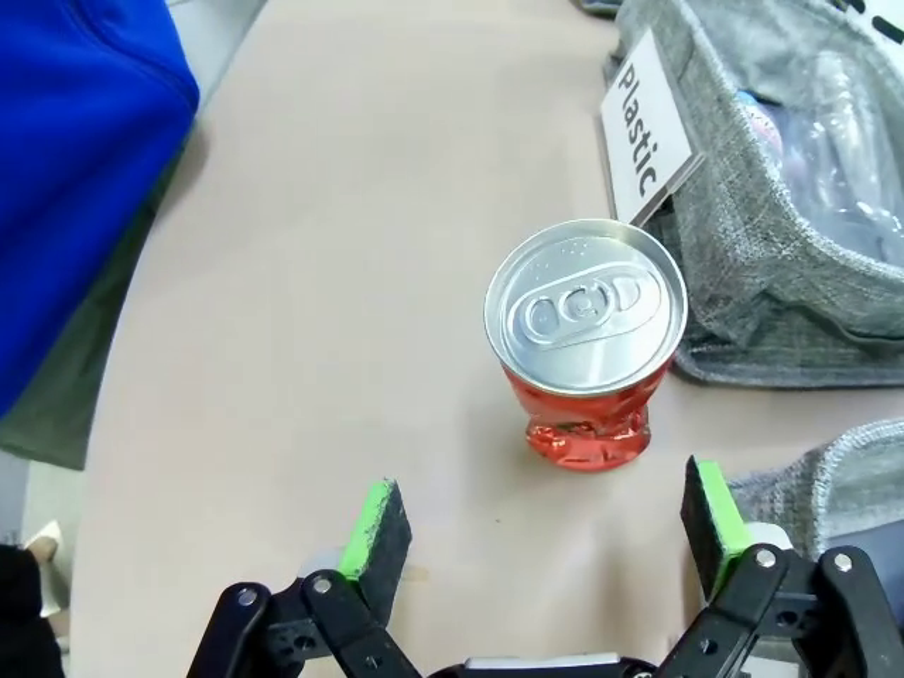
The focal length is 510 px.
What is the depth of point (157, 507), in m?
0.220
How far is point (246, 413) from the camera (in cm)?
24.1
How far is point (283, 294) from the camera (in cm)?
27.0
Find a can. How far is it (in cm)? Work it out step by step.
Location: (585, 307)
Opposite edges: (485, 311), (667, 368)
Size in pixels = √((667 - 485)² + (368 - 311)²) = 191 px
True size ≈ 4.8 cm
Depth = focal length × true size / size in pixels = 510 × 4.8 / 191 = 12.8 cm
